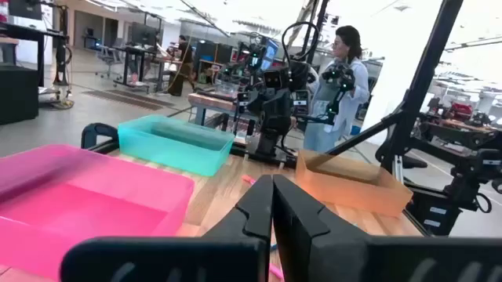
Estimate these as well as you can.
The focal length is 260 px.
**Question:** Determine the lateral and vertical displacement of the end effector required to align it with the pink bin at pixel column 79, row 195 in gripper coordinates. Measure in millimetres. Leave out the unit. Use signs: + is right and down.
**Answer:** (-295, 166)

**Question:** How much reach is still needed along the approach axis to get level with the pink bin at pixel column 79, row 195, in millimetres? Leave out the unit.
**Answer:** 261

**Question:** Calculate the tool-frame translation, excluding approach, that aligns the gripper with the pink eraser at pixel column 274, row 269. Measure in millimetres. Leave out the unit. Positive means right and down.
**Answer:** (20, 229)

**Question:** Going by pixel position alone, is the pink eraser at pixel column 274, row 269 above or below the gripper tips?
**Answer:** below

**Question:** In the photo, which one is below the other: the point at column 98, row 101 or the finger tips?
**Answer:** the finger tips

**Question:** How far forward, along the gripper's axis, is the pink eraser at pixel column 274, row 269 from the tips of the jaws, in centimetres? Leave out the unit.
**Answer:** 17.3

